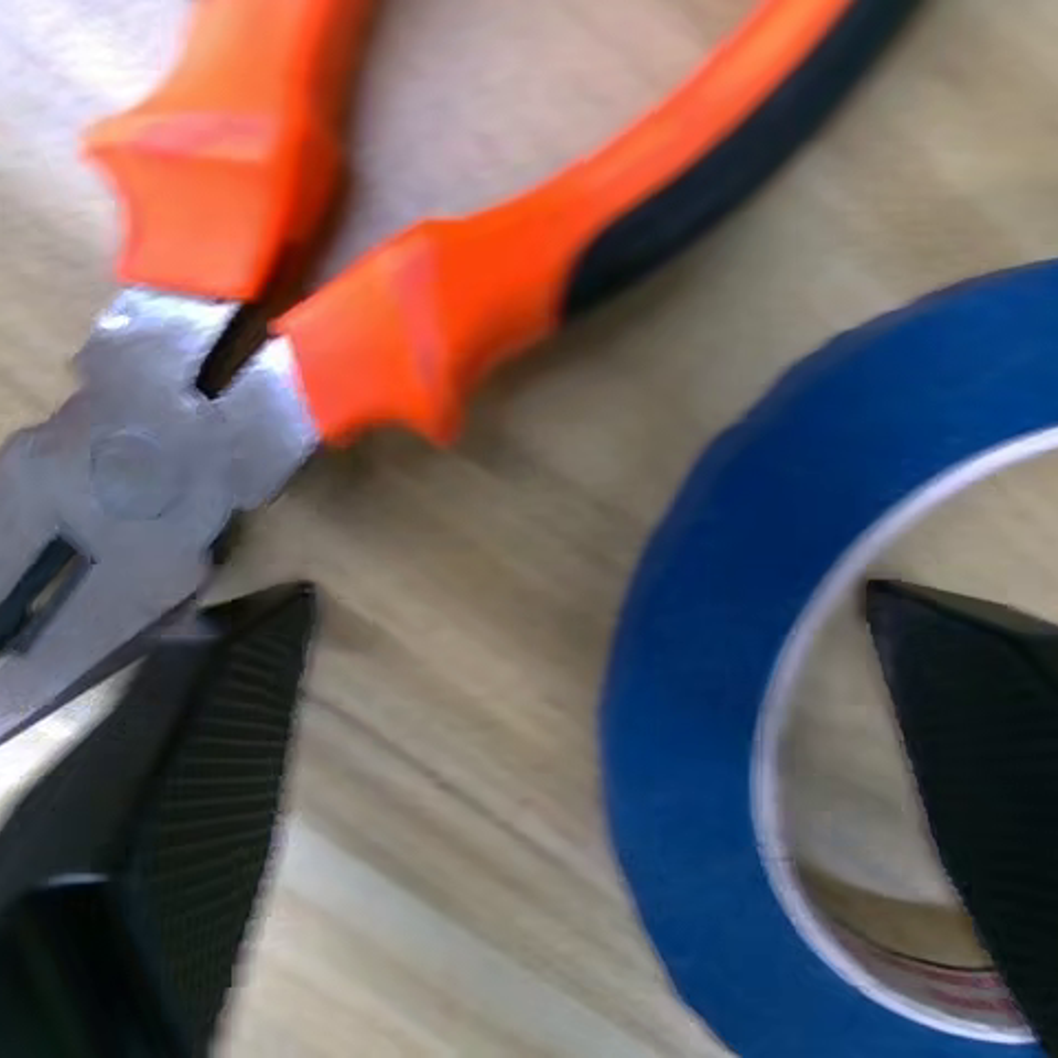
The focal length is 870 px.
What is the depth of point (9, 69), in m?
0.095
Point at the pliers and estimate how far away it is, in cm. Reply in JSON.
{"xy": [80, 549], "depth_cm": 9.2}
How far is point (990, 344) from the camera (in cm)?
9.4
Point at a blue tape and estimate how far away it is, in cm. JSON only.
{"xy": [1006, 358], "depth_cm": 9.4}
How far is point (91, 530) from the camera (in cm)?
9.0
